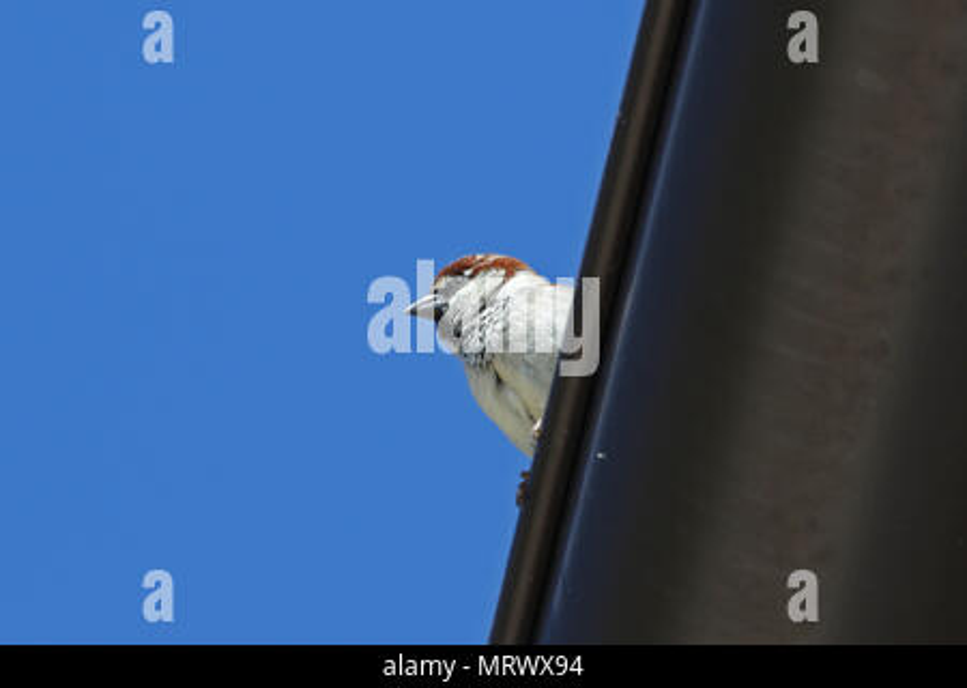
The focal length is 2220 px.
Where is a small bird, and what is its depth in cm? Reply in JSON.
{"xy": [501, 338], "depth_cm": 60.5}
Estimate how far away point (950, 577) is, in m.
0.322
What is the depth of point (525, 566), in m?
0.337
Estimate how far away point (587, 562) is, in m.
0.330
